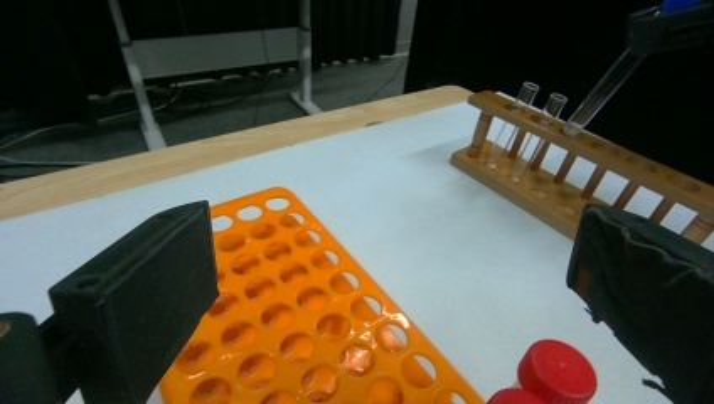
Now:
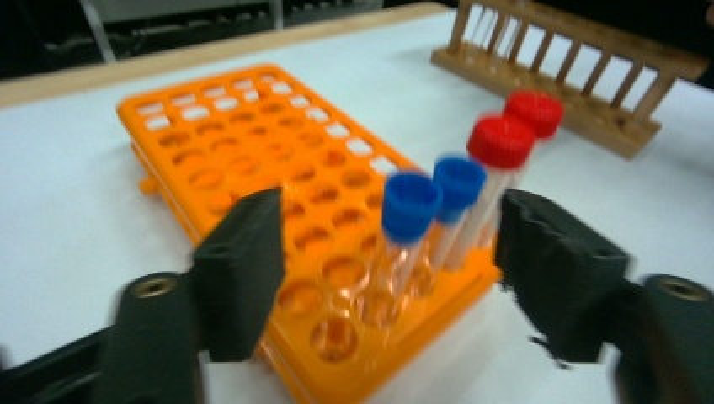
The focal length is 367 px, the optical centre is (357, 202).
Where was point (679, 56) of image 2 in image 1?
out of view
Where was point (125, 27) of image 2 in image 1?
[164, 81]
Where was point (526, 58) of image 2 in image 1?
[550, 158]
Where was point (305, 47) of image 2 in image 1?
[324, 143]
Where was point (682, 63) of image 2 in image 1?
out of view
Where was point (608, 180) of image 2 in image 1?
hidden
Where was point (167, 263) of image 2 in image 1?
out of view
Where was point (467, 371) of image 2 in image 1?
out of view
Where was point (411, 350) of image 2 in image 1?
out of view
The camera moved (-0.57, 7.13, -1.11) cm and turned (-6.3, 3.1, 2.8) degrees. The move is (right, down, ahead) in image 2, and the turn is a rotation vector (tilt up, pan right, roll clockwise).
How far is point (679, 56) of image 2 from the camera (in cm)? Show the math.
Same point in image 1: out of view, so can't triangulate
Estimated depth ≈ 29.0 cm
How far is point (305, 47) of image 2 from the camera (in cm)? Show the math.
Same point in image 1: (324, 143)
Lens distortion: small
Corrected for the turn = (324, 143) rotated by (6.3, -3.1, -2.8) degrees = (299, 102)
Parallax in y = 102 − 47 = 55 px
Pixels from centre = 102 − 202 = -100 px
Depth = (focal length × move down − pixels from centre × move ahead) ÷ parallax = (367 × 7.13 − (-100) × (-1.11)) ÷ 55 = (2616.71 − 111) ÷ 55 = 2505.71 ÷ 55 = 45.6 cm
